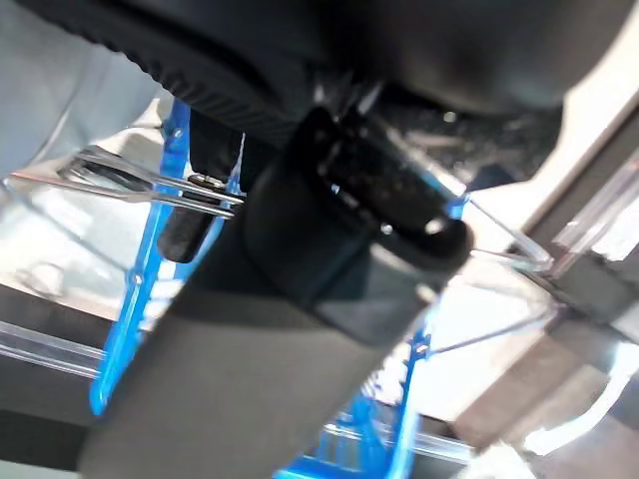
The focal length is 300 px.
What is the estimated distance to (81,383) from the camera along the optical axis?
19.48 inches

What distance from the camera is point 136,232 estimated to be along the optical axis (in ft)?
1.622
